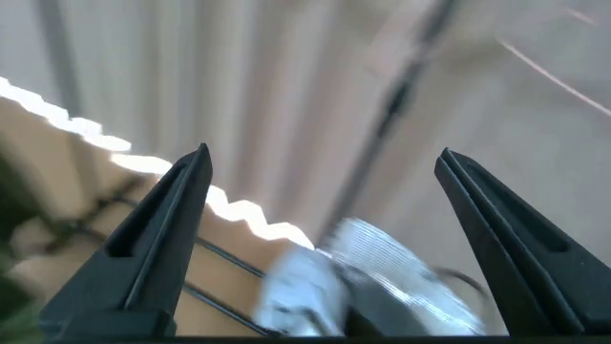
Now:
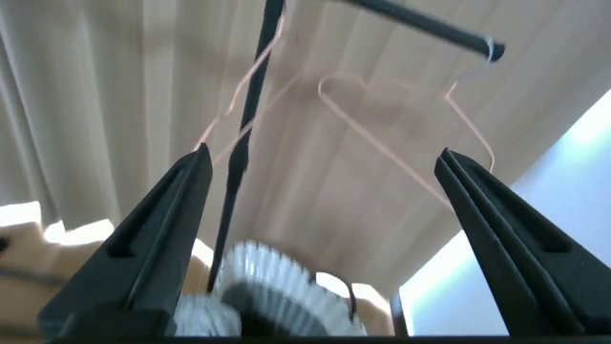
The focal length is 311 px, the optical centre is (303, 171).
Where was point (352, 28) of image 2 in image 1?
out of view
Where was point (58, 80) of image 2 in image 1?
[215, 28]
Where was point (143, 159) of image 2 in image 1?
[268, 120]
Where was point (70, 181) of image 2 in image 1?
[198, 134]
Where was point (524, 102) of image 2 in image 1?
out of view
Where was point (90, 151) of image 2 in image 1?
[222, 107]
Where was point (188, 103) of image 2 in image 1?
[327, 62]
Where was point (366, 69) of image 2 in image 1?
[546, 36]
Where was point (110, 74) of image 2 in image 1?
[262, 23]
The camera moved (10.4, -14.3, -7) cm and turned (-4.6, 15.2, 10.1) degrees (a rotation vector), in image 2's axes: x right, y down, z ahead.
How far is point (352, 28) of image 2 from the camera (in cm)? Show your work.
Match in image 1: out of view, so can't triangulate
Depth by eye ≈ 69.7 cm
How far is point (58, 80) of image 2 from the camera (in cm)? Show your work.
Match in image 1: (215, 28)
Lens distortion: small
Corrected for the turn = (215, 28) rotated by (4.6, -15.2, -10.1) degrees = (78, 3)
Parallax in y = 3 - 80 = -77 px
Pixels from centre = 3 - 171 = -168 px
Depth = (focal length * move down - pixels from centre * move ahead) / parallax = (311 * (-14.3) - (-168) * (-7)) / (-77) = (-4447.3 - 1176) / (-77) = -5623.3 / (-77) = 73.0 cm
